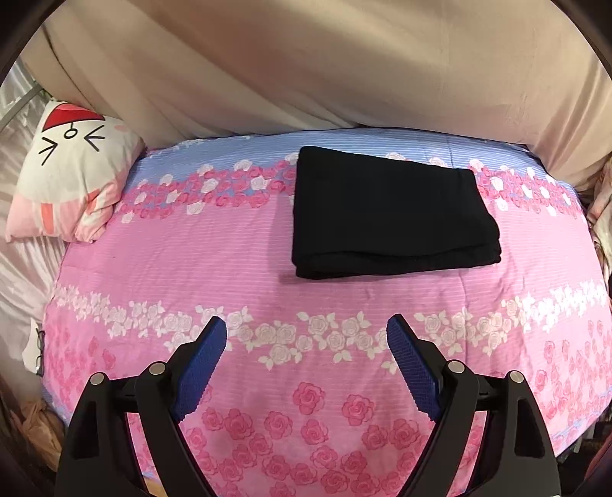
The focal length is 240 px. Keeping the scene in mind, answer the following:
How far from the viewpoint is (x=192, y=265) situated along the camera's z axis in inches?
13.07

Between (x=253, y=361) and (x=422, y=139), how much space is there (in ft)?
1.657

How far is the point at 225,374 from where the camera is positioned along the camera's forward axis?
9.93 inches

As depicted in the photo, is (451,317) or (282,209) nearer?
(451,317)

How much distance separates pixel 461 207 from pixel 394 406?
0.305 metres

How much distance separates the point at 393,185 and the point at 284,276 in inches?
8.67

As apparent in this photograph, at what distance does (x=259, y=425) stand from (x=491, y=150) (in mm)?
673

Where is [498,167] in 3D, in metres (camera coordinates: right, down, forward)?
(0.419, -0.196, 0.365)

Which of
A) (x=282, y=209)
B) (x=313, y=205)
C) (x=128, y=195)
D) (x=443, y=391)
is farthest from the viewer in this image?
(x=128, y=195)

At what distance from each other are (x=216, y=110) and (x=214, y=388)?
48.4cm

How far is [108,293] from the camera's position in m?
0.320

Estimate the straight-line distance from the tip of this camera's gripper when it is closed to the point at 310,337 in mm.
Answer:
150

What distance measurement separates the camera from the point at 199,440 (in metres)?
0.207

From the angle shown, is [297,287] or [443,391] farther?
[297,287]

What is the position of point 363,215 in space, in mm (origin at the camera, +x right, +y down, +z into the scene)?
(77, -56, 313)

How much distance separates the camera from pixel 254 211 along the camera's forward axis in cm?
36.9

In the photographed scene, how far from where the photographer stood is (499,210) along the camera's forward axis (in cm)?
32.4

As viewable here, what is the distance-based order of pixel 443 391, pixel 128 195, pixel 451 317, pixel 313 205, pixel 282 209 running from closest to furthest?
pixel 443 391, pixel 451 317, pixel 313 205, pixel 282 209, pixel 128 195

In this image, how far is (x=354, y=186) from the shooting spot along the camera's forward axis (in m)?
0.346

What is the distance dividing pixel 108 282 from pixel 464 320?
23.10 inches

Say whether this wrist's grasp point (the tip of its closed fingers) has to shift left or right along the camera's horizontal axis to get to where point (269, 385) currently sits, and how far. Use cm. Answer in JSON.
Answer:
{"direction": "left", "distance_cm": 4.3}

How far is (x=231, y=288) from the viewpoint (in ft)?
1.011

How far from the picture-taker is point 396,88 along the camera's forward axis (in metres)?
0.280

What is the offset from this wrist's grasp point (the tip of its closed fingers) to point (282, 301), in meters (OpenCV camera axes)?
(-0.031, 0.020, 0.163)

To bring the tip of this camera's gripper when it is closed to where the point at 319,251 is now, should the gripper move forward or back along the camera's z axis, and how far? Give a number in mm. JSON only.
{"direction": "forward", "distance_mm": 161}

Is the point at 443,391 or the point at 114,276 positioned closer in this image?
the point at 443,391

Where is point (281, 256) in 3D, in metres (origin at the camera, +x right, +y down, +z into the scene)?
(-0.036, -0.001, 0.325)
